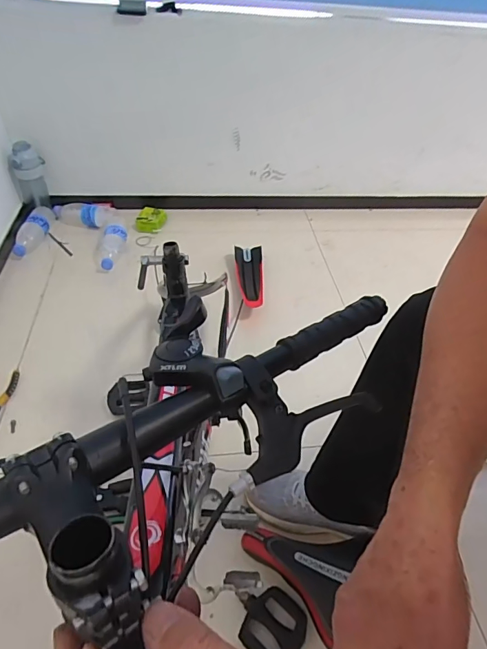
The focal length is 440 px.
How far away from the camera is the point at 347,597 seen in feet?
0.930

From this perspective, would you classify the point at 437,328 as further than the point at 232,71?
No

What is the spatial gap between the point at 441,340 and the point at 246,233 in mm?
1127

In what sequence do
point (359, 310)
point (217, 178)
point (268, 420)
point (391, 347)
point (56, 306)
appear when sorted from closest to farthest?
1. point (268, 420)
2. point (359, 310)
3. point (391, 347)
4. point (56, 306)
5. point (217, 178)

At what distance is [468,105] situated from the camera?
4.630 feet

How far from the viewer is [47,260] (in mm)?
1216

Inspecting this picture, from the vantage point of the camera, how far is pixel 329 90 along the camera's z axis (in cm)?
128.8

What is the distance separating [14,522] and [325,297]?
1.075m

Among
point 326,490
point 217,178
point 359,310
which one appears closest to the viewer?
point 359,310

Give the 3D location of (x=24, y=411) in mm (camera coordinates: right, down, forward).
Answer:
(-426, 169, 870)

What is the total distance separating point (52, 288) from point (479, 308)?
1088 millimetres

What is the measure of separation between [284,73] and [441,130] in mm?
635

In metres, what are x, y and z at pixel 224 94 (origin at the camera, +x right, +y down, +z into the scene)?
(-0.053, -0.668, 1.252)

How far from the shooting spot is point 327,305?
1.207 meters

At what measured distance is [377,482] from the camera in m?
0.636

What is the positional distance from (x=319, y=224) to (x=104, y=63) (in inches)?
30.71

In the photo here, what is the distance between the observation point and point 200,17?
1.073m

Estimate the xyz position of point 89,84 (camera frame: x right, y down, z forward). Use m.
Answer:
(-0.439, -0.687, 1.249)

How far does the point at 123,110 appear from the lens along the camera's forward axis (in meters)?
1.394

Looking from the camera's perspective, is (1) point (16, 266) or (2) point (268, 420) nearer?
(2) point (268, 420)

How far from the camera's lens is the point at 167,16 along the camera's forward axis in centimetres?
107.0

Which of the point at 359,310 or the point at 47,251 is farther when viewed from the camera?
the point at 47,251

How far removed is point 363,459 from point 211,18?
1.092 meters
